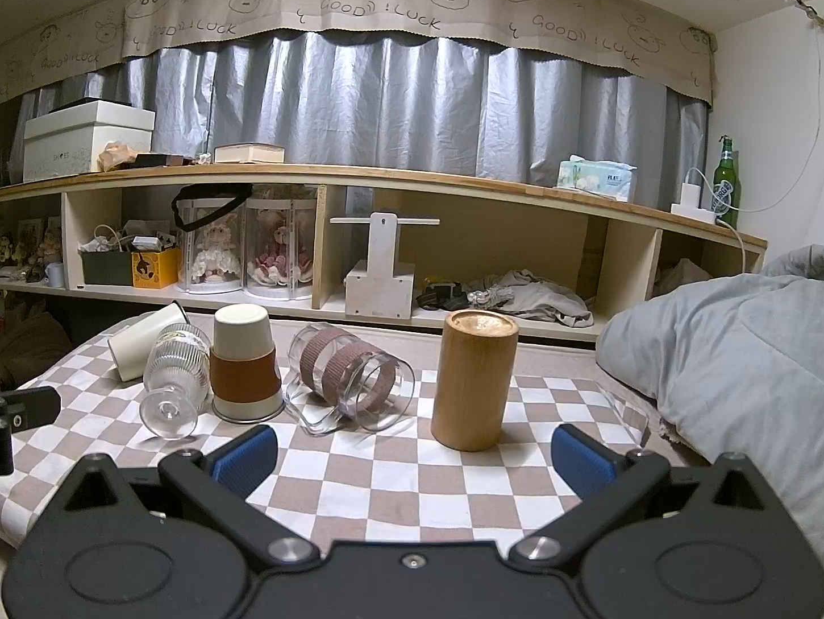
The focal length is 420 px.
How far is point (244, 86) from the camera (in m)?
0.987
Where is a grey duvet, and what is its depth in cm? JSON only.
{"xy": [750, 359], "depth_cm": 43.5}
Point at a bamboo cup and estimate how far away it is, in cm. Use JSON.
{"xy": [474, 379], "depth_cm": 36.7}
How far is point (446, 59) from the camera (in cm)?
94.2
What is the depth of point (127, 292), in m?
0.833
